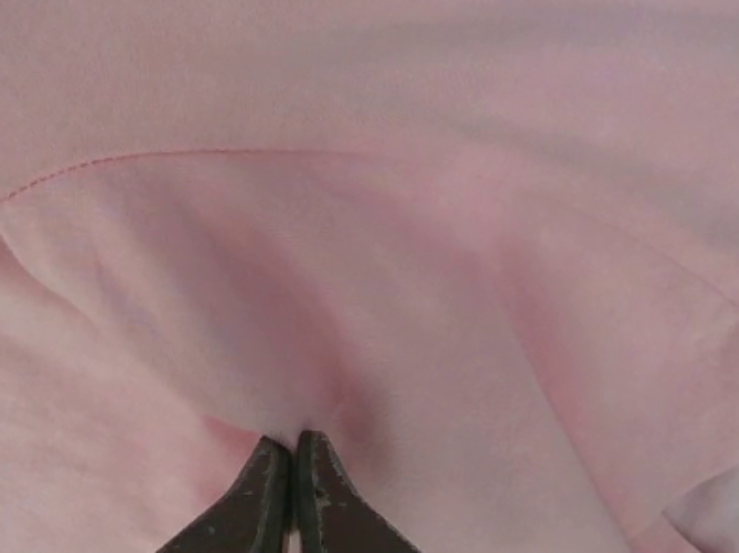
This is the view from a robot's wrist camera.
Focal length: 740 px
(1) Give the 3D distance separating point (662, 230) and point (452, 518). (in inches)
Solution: About 3.2 inches
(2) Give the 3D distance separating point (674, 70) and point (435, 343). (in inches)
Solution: About 3.1 inches
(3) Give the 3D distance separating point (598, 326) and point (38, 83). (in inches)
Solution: About 5.4 inches
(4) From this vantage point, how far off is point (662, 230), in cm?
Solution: About 17.5 centimetres
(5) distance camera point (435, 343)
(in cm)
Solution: About 16.8 centimetres
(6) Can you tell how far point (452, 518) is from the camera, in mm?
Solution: About 173 millimetres
